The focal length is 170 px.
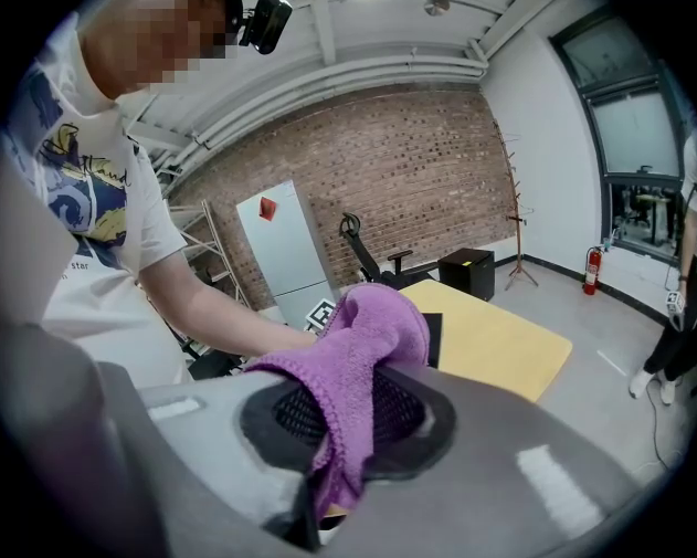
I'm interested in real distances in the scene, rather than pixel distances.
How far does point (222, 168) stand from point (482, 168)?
303.3 centimetres

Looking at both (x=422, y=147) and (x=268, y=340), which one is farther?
(x=422, y=147)

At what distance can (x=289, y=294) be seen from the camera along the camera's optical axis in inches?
52.99

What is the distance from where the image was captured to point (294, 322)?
4.715 feet

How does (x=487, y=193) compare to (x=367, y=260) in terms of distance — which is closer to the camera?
(x=367, y=260)

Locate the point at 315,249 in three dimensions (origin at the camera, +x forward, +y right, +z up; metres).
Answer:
(1.241, -0.251, 0.225)

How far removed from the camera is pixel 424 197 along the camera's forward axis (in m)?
1.583

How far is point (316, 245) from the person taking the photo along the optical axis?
4.315 ft

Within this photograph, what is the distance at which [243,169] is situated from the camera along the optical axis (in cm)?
150.8

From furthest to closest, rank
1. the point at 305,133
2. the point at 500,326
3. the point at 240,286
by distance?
1. the point at 240,286
2. the point at 305,133
3. the point at 500,326

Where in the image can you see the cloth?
(368, 333)

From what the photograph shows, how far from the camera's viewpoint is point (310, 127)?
1.369m

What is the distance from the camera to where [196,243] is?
1693 mm

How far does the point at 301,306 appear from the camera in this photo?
1.384 metres

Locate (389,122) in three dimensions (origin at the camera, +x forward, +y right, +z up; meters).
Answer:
(1.320, 0.416, 1.623)

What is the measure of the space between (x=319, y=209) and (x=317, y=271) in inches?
30.56

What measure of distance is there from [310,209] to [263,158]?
819mm

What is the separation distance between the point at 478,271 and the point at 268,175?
223.3cm
